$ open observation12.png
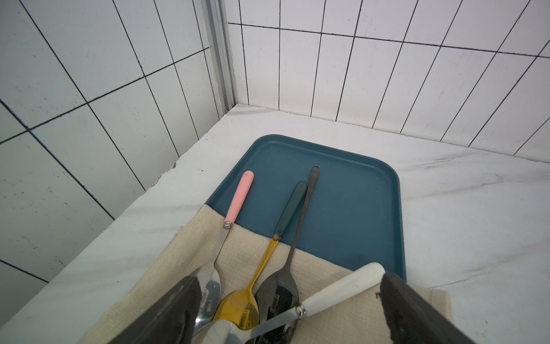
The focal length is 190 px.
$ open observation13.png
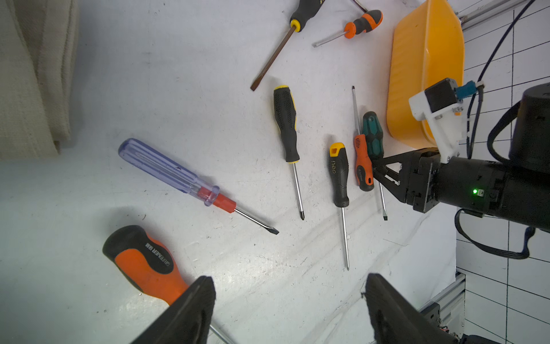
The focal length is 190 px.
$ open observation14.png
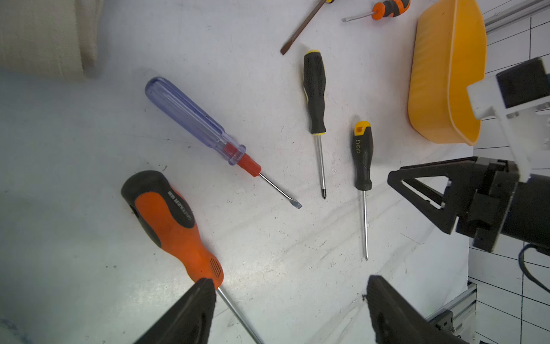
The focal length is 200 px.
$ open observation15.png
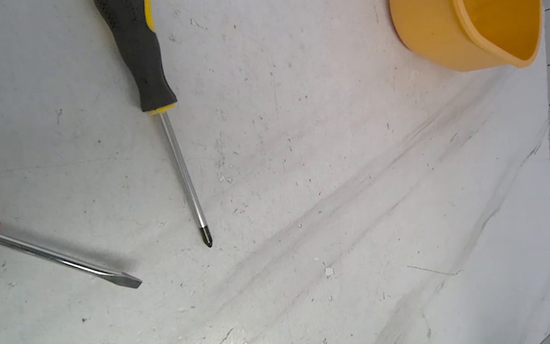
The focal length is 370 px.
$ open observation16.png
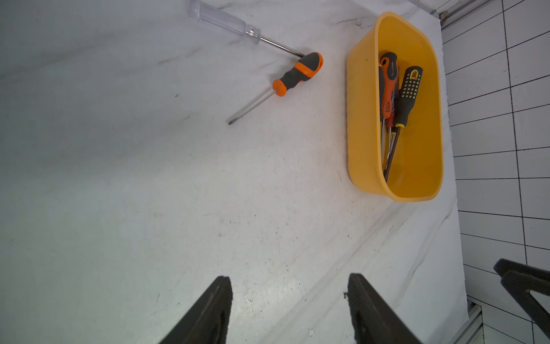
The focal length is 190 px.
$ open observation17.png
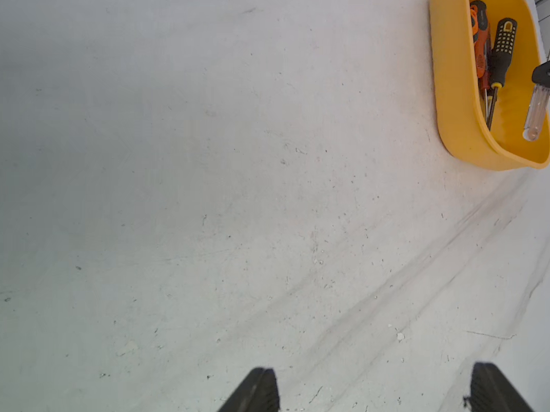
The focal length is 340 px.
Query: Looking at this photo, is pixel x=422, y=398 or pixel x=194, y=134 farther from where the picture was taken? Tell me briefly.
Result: That's pixel x=422, y=398.
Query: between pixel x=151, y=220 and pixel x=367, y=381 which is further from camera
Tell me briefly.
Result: Pixel x=367, y=381, it's more distant.
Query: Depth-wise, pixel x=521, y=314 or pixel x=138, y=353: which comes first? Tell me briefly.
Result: Closer: pixel x=138, y=353
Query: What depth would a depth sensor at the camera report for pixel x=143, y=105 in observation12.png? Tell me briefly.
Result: Roughly 32.8cm from the viewpoint.
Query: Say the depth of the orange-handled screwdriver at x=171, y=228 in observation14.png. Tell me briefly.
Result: 13.6cm or so.
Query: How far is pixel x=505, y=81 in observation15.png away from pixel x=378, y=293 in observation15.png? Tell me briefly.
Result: Around 32.0cm.
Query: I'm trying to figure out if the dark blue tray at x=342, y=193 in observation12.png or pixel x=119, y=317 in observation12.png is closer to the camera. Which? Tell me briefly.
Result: Pixel x=119, y=317 in observation12.png.
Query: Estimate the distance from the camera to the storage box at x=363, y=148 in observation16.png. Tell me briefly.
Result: 25.6cm, roughly.
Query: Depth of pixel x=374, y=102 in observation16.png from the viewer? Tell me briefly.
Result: That's 24.1cm.
